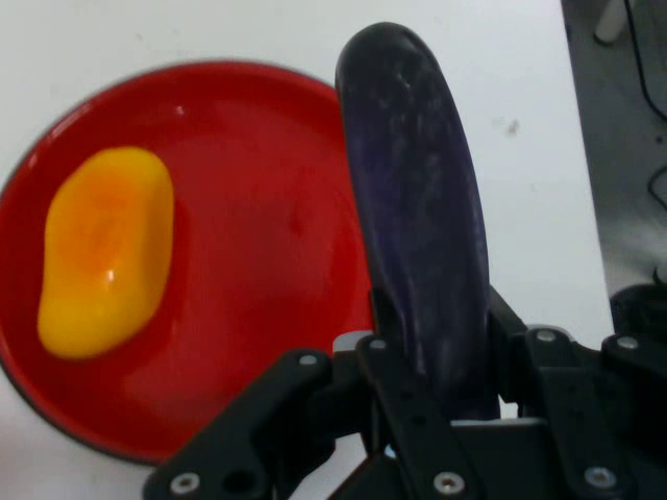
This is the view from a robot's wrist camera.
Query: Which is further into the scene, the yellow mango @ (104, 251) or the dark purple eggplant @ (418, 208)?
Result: The yellow mango.
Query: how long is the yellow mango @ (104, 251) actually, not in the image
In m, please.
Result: 0.114 m.
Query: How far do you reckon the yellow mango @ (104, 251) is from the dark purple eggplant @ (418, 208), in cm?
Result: 20.6 cm.
